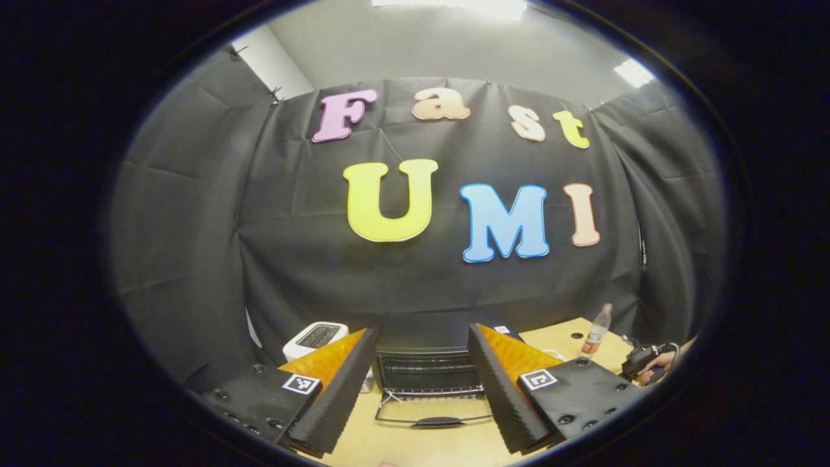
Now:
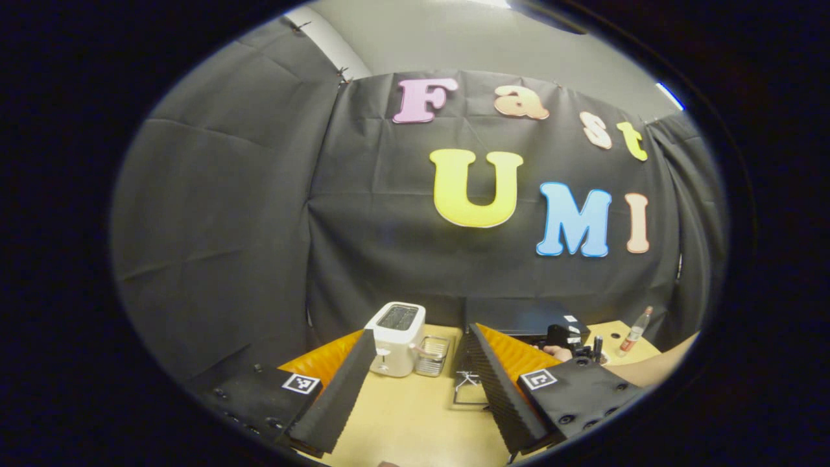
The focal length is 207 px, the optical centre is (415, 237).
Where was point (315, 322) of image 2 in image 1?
[264, 343]
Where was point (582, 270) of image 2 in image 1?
[522, 272]
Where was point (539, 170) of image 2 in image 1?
[460, 173]
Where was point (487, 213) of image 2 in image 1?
[402, 225]
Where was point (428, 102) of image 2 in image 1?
[346, 117]
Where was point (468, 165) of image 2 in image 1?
[380, 177]
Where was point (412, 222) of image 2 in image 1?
[330, 242]
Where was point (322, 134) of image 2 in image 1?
[249, 160]
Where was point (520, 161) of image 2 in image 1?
[435, 166]
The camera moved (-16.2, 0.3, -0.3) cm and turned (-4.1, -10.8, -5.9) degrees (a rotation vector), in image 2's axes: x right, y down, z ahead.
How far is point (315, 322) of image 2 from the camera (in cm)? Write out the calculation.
Match in image 1: (264, 343)
Lens distortion: too large to triangulate
Depth by eye ≈ 84.3 cm
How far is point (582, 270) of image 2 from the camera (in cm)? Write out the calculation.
Match in image 1: (522, 272)
Lens distortion: too large to triangulate
Depth by eye ≈ 64.8 cm
